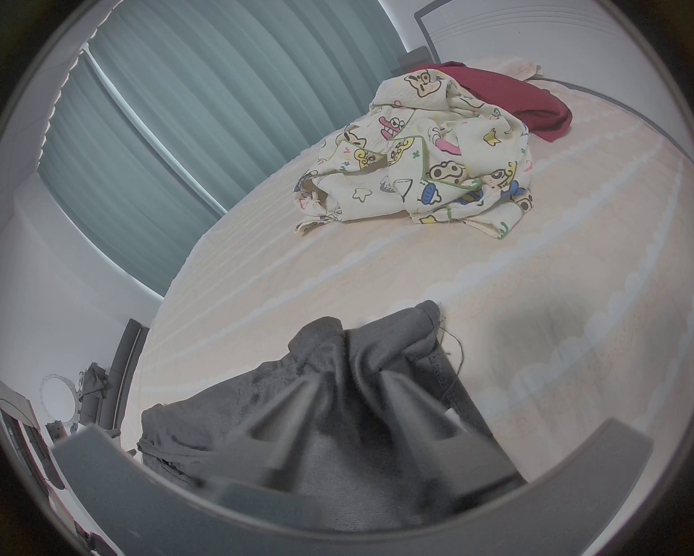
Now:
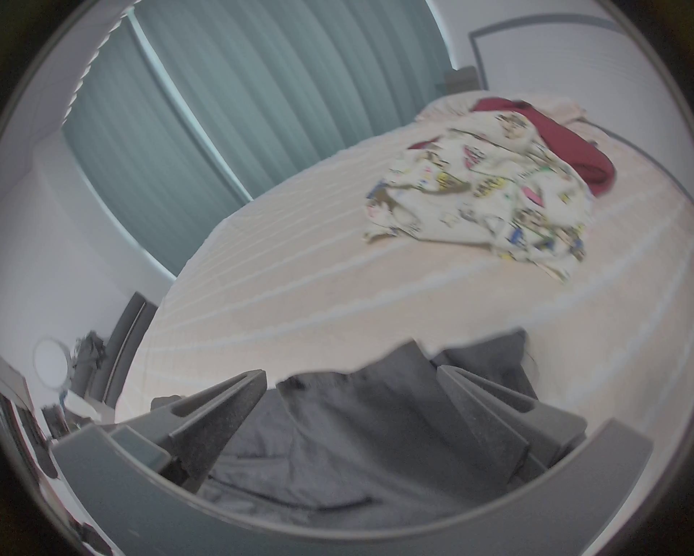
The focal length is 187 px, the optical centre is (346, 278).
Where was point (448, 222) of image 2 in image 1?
[360, 197]
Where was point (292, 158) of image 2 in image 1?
[262, 168]
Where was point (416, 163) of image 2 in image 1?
[336, 147]
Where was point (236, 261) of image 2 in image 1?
[207, 274]
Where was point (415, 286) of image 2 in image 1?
[333, 269]
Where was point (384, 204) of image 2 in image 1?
[314, 194]
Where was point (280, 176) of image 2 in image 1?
[252, 186]
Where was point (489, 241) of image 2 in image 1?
[404, 207]
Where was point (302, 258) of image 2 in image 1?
[252, 261]
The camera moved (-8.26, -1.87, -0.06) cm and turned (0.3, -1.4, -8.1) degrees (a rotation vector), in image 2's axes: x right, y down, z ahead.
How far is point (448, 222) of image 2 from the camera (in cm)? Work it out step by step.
Same point in image 1: (360, 197)
Lens distortion: too large to triangulate
Depth by eye ≈ 19.1 cm
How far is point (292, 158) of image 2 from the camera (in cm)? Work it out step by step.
Same point in image 1: (262, 168)
Lens distortion: too large to triangulate
Depth by eye ≈ 118.3 cm
